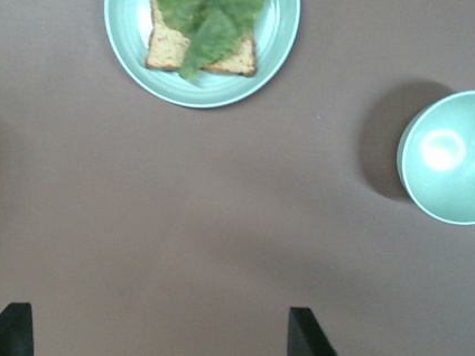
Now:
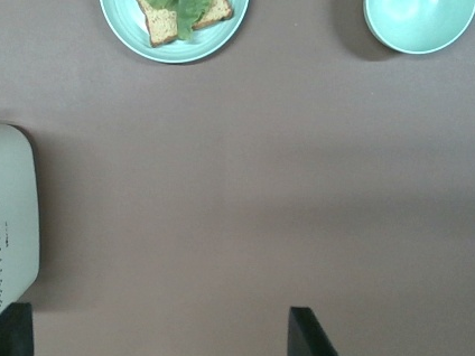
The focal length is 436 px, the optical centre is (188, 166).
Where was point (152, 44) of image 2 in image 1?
[147, 64]
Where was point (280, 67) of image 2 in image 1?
[279, 156]
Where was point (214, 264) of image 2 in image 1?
[109, 334]
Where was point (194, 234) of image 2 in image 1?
[101, 292]
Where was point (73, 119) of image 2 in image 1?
[19, 105]
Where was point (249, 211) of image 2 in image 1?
[173, 294]
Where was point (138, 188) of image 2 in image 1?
[60, 215]
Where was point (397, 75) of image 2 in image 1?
[400, 223]
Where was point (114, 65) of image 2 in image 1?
[94, 66]
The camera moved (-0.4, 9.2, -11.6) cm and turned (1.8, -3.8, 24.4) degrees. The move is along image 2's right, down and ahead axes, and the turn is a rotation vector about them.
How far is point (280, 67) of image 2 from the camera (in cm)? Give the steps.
Same point in image 1: (279, 156)
Lens distortion: small
Corrected for the turn = (279, 156) rotated by (-1.8, 3.8, -24.4) degrees = (299, 126)
Disparity in y = 126 - 67 = 59 px
Pixels from centre = 126 - 166 = -40 px
Depth = (focal length · move down - pixels from centre · move ahead) / disparity = (436 · 9.2 - (-40) · (-11.6)) / 59 = (4011.2 - 464) / 59 = 3547.2 / 59 = 60.1 cm
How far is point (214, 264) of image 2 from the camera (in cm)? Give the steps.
Same point in image 1: (109, 334)
Lens distortion: small
Corrected for the turn = (109, 334) rotated by (-1.8, 3.8, -24.4) degrees = (217, 361)
Disparity in y = 361 - 264 = 97 px
Pixels from centre = 361 - 166 = 195 px
Depth = (focal length · move down - pixels from centre · move ahead) / disparity = (436 · 9.2 - 195 · (-11.6)) / 97 = (4011.2 - (-2262)) / 97 = 6273.2 / 97 = 64.7 cm
